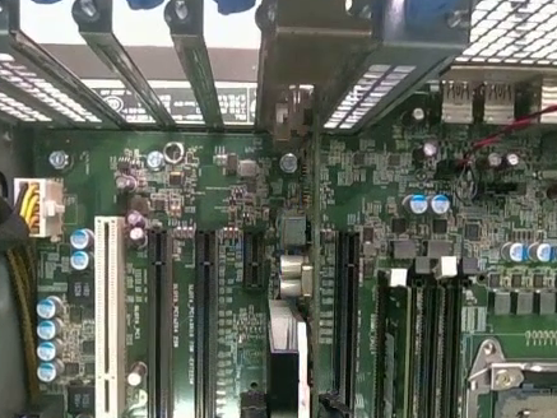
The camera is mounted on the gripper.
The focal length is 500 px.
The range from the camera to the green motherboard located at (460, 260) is 214 millimetres.
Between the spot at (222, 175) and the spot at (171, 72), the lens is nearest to the spot at (171, 72).
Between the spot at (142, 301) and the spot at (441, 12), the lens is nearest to the spot at (441, 12).
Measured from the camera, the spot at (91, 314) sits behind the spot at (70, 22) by 98 millimetres.
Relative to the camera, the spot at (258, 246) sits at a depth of 218 millimetres.
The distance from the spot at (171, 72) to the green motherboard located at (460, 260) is 142 millimetres.
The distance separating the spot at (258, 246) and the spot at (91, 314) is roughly 79 millimetres.
